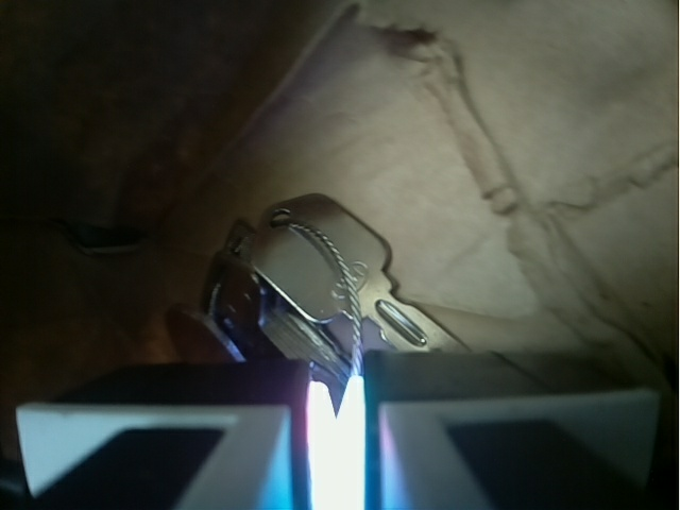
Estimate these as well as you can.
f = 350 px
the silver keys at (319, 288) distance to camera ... 8.2 centimetres
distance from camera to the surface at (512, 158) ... 6.5 centimetres
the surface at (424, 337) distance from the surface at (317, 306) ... 2.5 centimetres
